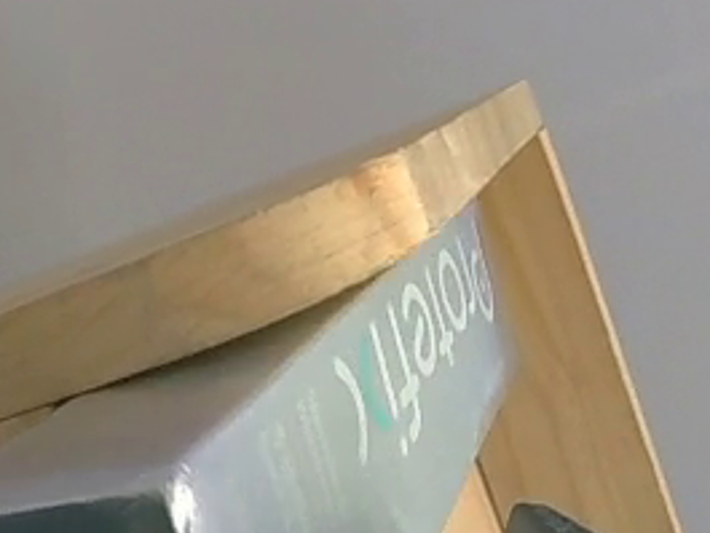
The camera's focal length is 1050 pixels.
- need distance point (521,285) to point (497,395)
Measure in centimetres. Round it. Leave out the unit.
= 8
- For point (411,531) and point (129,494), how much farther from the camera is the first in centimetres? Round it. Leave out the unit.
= 6
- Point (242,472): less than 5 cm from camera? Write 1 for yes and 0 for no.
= 0
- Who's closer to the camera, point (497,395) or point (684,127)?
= point (497,395)
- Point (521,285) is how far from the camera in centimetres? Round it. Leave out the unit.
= 31
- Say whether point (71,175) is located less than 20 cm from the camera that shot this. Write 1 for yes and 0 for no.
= 0
